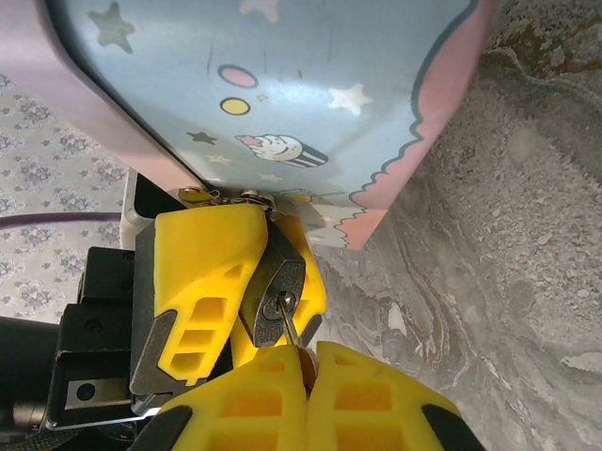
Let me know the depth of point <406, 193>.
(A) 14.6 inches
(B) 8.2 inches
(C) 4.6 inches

(B)

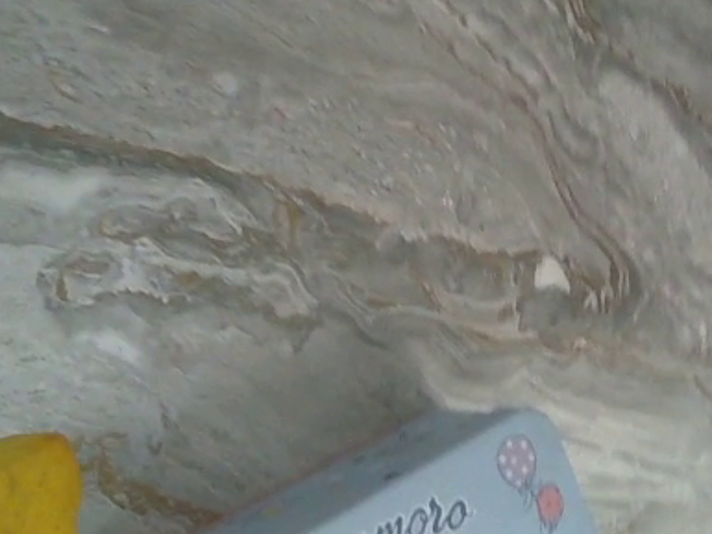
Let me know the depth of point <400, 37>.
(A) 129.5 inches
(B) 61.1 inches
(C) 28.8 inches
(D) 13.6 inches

(D)

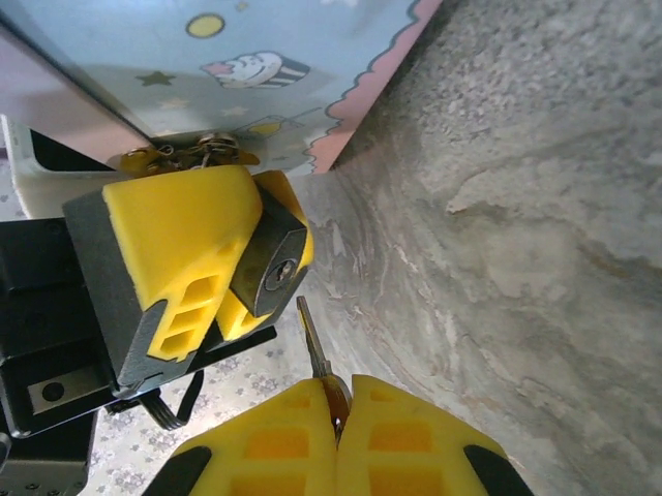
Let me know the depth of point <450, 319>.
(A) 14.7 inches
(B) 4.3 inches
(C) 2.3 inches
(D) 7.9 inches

(B)

